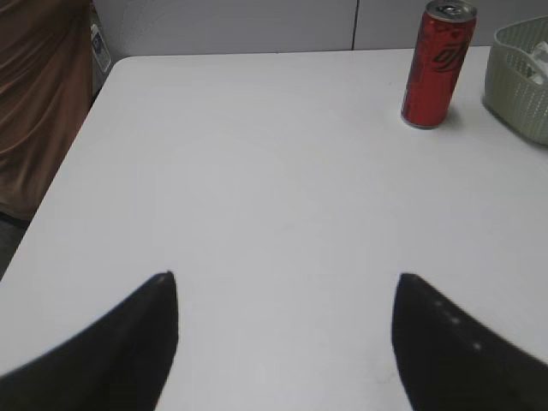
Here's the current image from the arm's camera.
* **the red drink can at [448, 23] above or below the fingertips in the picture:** above
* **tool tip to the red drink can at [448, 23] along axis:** 36.9cm
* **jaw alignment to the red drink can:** 17.2cm to the right and 8.3cm up
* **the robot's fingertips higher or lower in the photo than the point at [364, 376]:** higher
